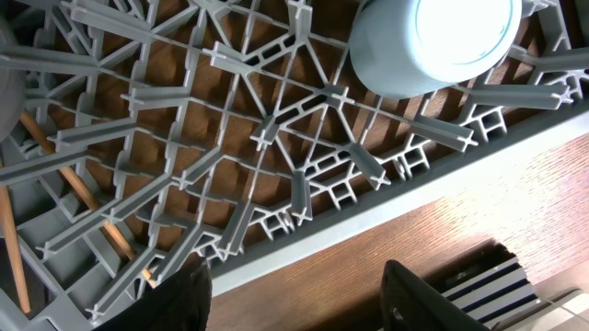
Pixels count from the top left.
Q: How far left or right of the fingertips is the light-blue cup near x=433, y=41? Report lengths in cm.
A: Just about 6.6 centimetres right.
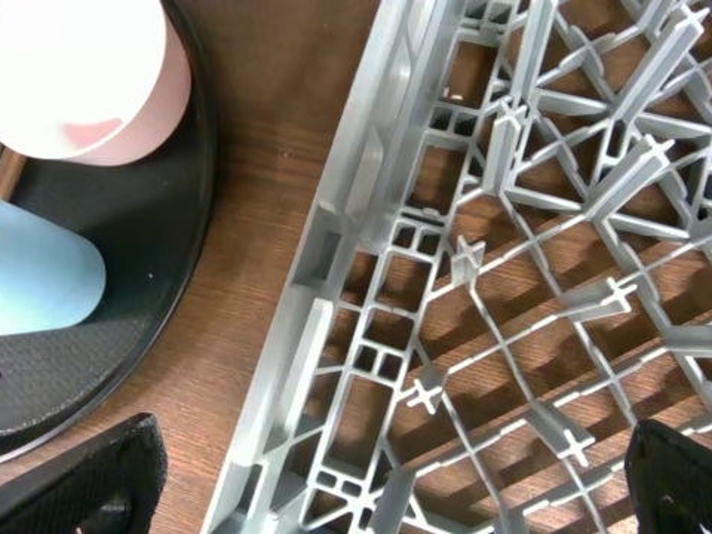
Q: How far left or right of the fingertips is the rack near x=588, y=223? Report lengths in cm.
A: Just about 10.2 centimetres right.
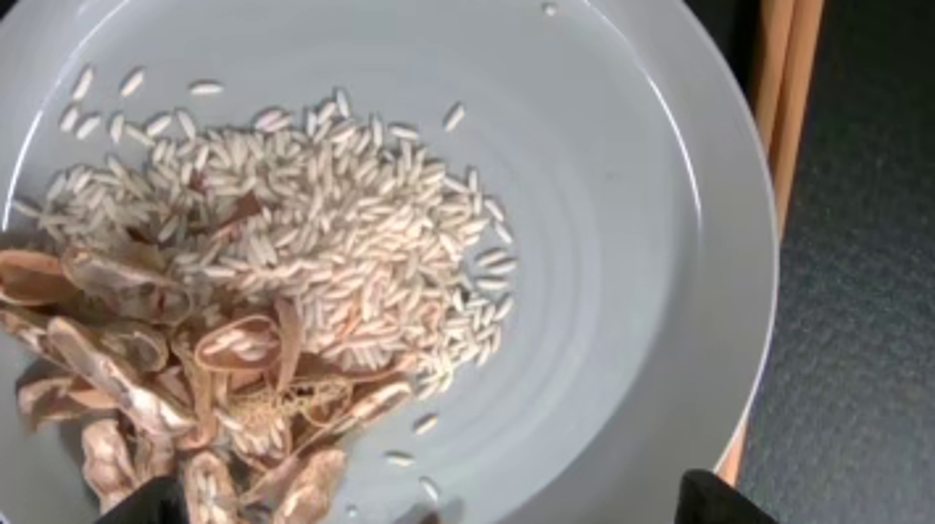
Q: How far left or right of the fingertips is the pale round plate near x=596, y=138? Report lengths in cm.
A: Just about 3.7 centimetres right.
